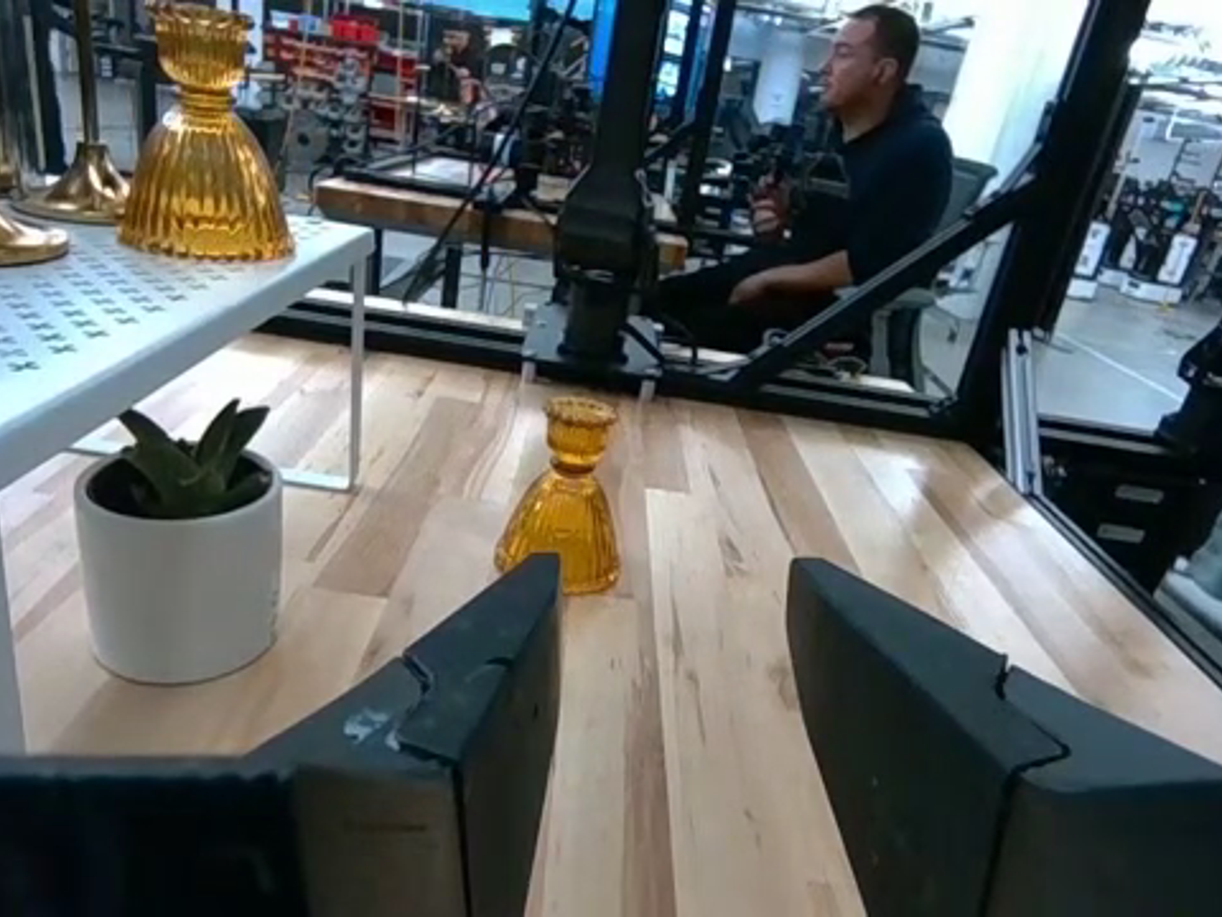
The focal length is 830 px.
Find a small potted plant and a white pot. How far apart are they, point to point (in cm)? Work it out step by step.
Small potted plant: pixel (176, 497), depth ≈ 32.3 cm
White pot: pixel (182, 574), depth ≈ 31.6 cm
Gap across the image ≈ 3.0 cm
Depth gap = 32.3 − 31.6 = 0.7 cm
Straight-line distance = √(gap across the image² + depth gap²) = √(3.0² + 0.7²) = 3.1 cm
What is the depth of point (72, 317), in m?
0.257
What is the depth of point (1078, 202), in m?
0.733
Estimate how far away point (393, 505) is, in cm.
50.3
